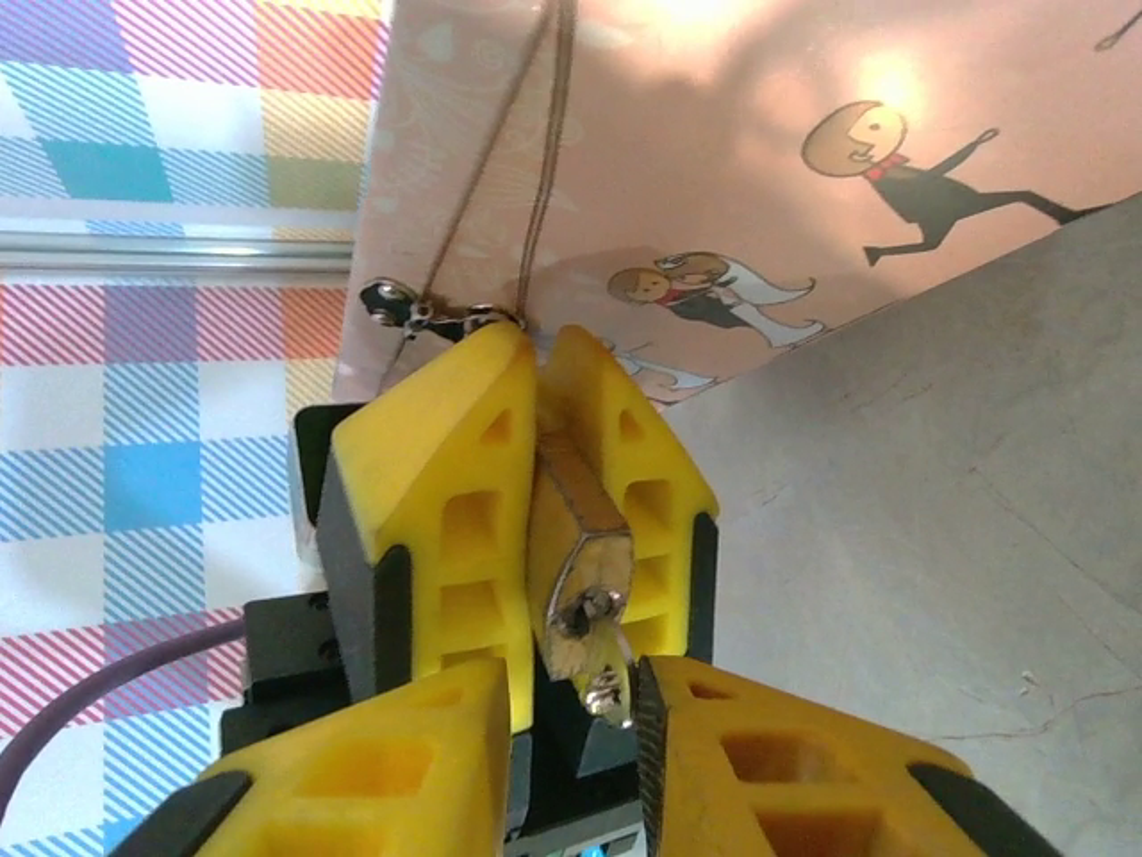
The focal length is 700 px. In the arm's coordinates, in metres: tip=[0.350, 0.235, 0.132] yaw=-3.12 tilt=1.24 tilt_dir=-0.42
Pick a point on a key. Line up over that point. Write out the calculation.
Key: pixel (598, 652)
Spot straight below the gripper: right of the image
Error right in the image ≈ -0.013 m
Error up in the image ≈ 0.000 m
Image right, in the arm's axes = (cos(yaw), sin(yaw)) = (cos(-3.12), sin(-3.12)) = (-1.000, -0.022)
Image up, in the arm's axes = (-sin(yaw), cos(yaw)) = (0.022, -1.000)
Move = error right × image right + error up × image up = -0.013 × (-1.000, -0.022) + 0.000 × (0.022, -1.000) = (0.013, 0.000) m
Target = tip + move = (0.350, 0.235) + (0.013, 0.000) = (0.363, 0.235) m
Length of the move = √(0.013² + 0.000²) = 0.013 m
Lined up already (within 0.02 m)? 0.013 < 0.02, so yes
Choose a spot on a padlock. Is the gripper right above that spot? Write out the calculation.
Padlock: pixel (568, 518)
Spot straight below the gripper: right of the image
Error right in the image ≈ -0.007 m
Error up in the image ≈ 0.022 m
Image right, in the arm's axes = (cos(yaw), sin(yaw)) = (cos(-3.12), sin(-3.12)) = (-1.000, -0.022)
Image up, in the arm's axes = (-sin(yaw), cos(yaw)) = (0.022, -1.000)
Move = error right × image right + error up × image up = -0.007 × (-1.000, -0.022) + 0.022 × (0.022, -1.000) = (0.007, -0.022) m
Target = tip + move = (0.350, 0.235) + (0.007, -0.022) = (0.357, 0.213) m
Length of the move = √(0.007² + (-0.022)²) = 0.023 m
Lined up (within 0.02 m)? 0.023 ≥ 0.02, so no
